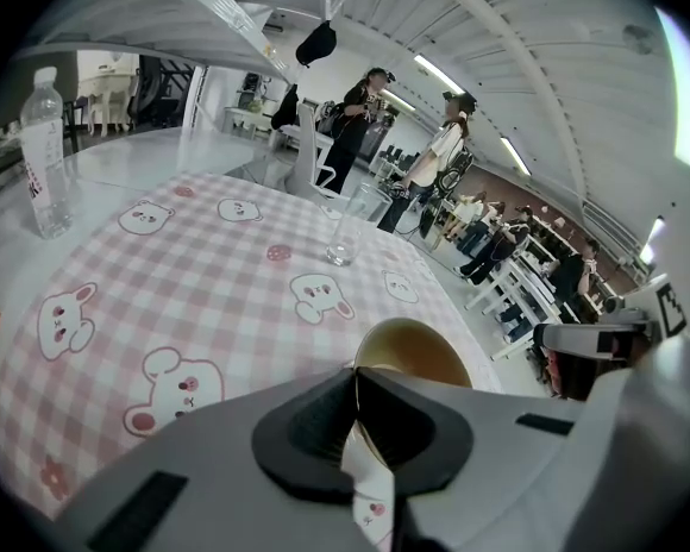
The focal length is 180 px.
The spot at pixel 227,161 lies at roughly 0.552 meters from the camera.
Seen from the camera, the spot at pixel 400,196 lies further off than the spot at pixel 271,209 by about 1.138 meters.
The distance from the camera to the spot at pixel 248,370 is 0.140 meters.
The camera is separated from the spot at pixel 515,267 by 1.453 meters.
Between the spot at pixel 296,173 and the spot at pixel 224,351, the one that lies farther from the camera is the spot at pixel 296,173.
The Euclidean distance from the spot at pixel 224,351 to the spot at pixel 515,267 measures 2.331 meters.
